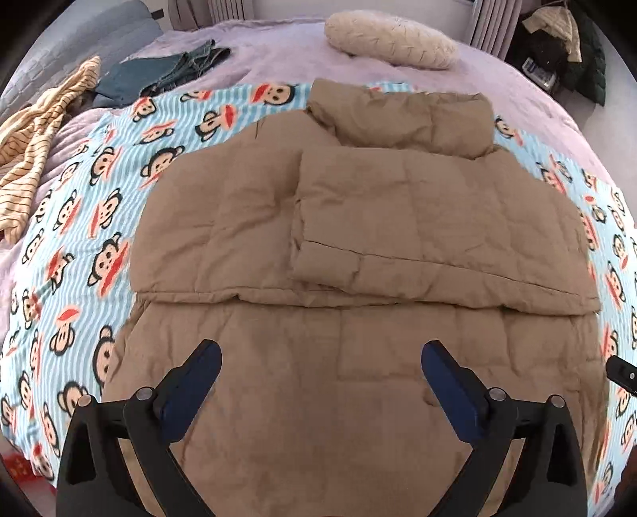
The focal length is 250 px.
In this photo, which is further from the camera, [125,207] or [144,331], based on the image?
[125,207]

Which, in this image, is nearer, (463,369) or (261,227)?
(463,369)

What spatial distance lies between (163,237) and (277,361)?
141 millimetres

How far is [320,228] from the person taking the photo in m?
0.17

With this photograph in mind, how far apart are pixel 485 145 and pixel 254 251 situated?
0.900ft

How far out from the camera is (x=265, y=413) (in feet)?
0.43

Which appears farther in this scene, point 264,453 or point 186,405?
point 264,453

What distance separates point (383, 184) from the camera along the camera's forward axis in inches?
7.38

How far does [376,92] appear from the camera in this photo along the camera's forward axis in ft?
0.74

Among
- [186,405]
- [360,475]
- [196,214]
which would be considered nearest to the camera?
[186,405]

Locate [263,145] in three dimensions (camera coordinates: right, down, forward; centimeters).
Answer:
(-5.7, -12.6, 21.8)

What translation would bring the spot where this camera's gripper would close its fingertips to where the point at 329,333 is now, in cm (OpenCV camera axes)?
(0.6, 0.7, 3.4)

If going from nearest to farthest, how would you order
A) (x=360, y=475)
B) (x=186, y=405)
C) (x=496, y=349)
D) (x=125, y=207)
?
(x=186, y=405) → (x=360, y=475) → (x=496, y=349) → (x=125, y=207)

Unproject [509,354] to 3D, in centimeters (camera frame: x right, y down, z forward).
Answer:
(15.1, 6.7, 14.7)

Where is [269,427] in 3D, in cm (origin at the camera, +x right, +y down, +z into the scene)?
(-3.1, 9.5, 12.5)

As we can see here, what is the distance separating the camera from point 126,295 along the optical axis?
19.9 centimetres

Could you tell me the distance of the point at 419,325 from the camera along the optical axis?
16.1 centimetres

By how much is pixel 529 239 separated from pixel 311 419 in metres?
0.23

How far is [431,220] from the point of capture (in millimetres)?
174

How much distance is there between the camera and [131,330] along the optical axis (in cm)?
16.3

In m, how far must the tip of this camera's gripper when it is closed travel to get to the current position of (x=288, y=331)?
0.04

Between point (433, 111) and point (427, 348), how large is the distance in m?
0.25

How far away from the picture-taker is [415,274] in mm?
164

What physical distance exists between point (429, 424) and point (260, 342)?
12.6cm

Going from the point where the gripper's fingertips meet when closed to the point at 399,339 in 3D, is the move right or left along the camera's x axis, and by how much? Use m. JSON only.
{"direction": "right", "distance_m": 0.053}

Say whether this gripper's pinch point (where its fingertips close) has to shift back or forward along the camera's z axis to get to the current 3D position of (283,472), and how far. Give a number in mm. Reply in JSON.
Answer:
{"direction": "back", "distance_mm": 20}

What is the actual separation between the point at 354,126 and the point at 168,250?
0.694ft
